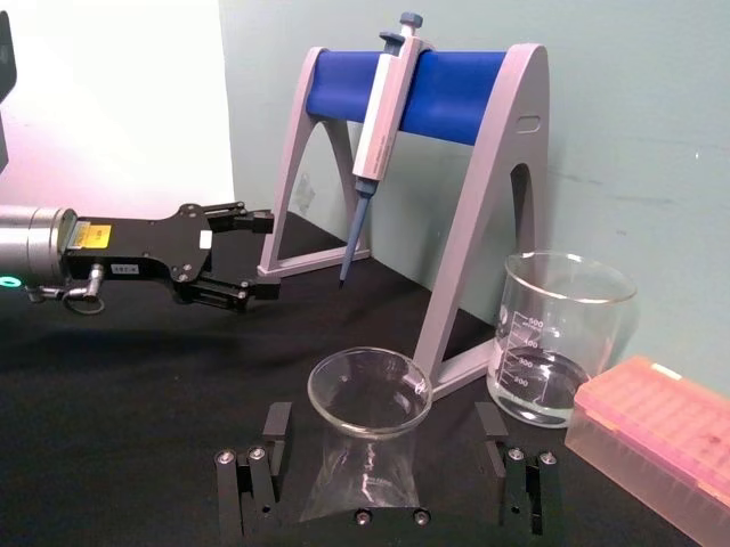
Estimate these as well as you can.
In this photo, does point (99, 447) lie less than 8 in from the point the shot was taken from?
A) No B) Yes
A
Please determine how far apart point (170, 29) and point (565, 238) are.
A) 247.3 in B) 128.0 in C) 66.3 in D) 34.3 in
D
Range to point (91, 441)?
A) 12.4 in B) 6.7 in
A
which is deeper point (118, 250) or point (565, 238)
A) point (565, 238) B) point (118, 250)
A
